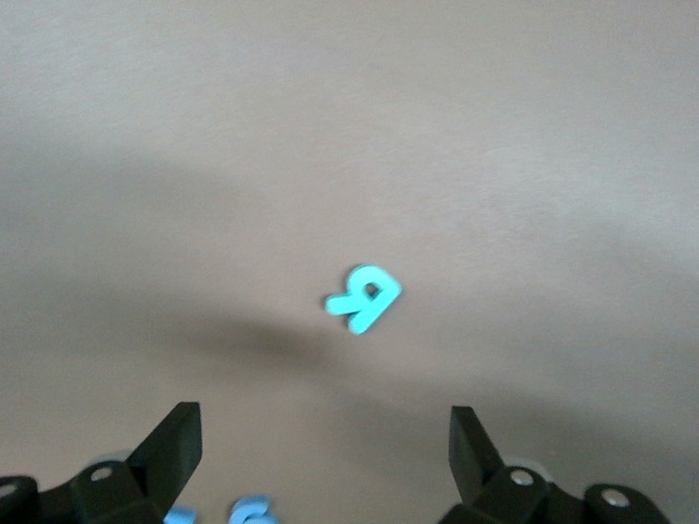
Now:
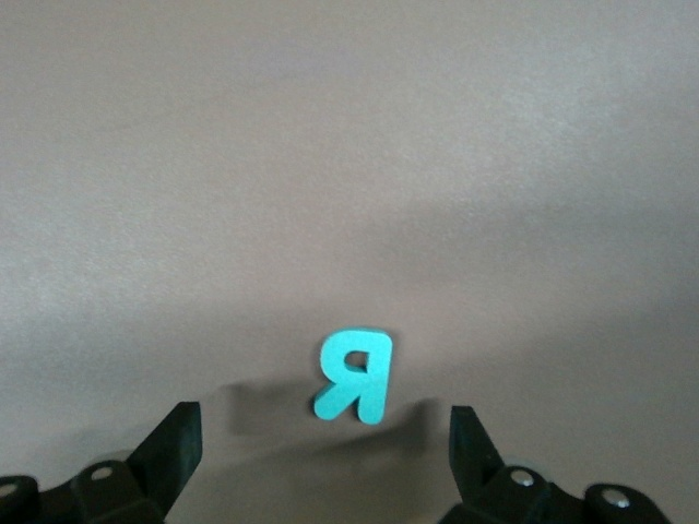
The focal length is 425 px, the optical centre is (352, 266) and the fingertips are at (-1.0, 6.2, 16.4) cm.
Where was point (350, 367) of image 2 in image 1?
[363, 291]
